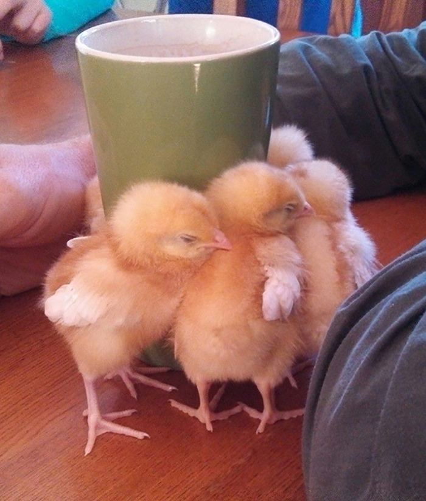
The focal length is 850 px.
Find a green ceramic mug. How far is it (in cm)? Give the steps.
Position in the image: (176, 97)
Opposite edges: (90, 131), (278, 53)
Apparent size = √((278 − 90)² + (131 − 53)²) = 204 px
Physical size ≈ 8.8 cm
Distance from the camera = focal length × physical size ÷ apparent size = 850 × 8.8 ÷ 204 = 36.7 cm
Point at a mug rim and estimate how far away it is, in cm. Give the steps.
Position in the image: (176, 59)
Opposite edges: (75, 43), (280, 36)
Apparent size = √((280 − 75)² + (43 − 36)²) = 205 px
Physical size ≈ 8.6 cm
Distance from the camera = focal length × physical size ÷ apparent size = 850 × 8.6 ÷ 205 = 35.7 cm
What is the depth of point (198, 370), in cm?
39.4
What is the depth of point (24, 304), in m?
0.493
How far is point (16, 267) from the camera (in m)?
0.509
